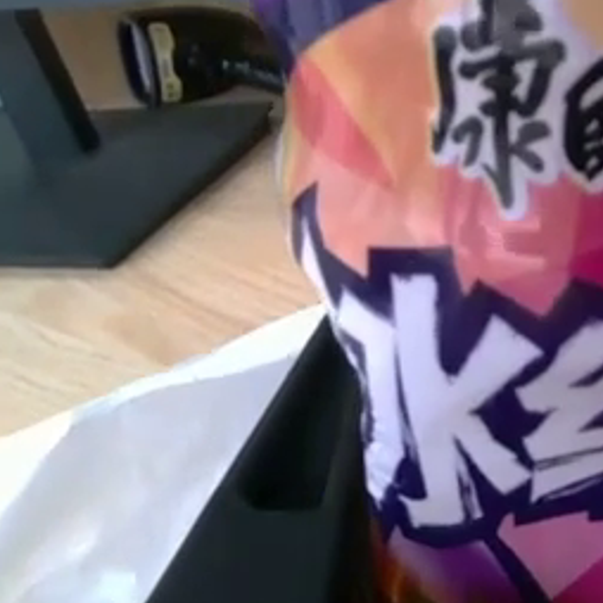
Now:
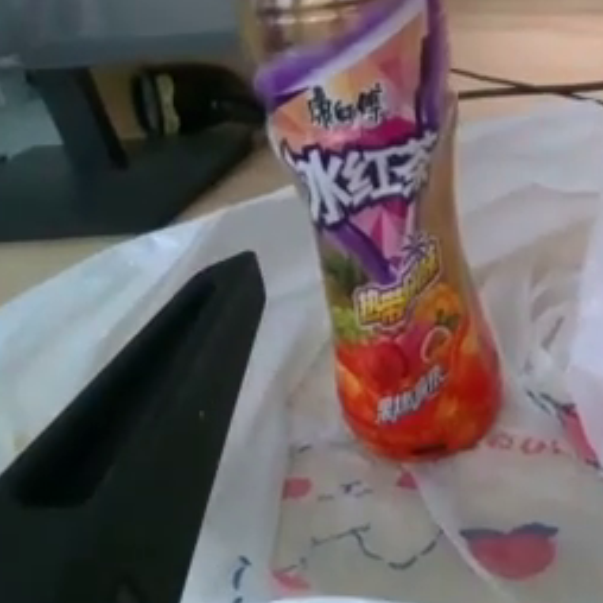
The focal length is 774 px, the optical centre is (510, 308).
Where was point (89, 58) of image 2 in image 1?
out of view
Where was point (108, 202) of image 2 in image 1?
[53, 219]
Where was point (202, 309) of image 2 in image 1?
on the gripper
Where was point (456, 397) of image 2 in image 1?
out of view
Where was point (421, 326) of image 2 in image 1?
out of view
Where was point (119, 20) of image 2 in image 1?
out of view
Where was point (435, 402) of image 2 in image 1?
out of view
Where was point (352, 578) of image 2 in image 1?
out of view
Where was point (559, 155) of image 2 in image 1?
out of view
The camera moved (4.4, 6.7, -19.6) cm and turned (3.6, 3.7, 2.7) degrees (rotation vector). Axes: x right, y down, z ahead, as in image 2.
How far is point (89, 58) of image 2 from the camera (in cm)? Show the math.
Match in image 1: out of view, so can't triangulate
Estimated depth ≈ 53.2 cm
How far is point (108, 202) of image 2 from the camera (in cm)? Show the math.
Match in image 1: (53, 219)
Lens distortion: small
With the camera's turn undone = (53, 219) rotated by (-3.6, -3.7, -2.7) degrees = (-18, 289)
Shift in x = -18 - 108 = -126 px
Pixels from centre = -18 - 510 = -528 px
Depth = (focal length · move right - pixels from centre · move ahead) / shift = (774 · 4.4 - (-528) · (-19.6)) / (-126) = (3405.6 - 10348.8) / (-126) = -6943.2 / (-126) = 55.1 cm
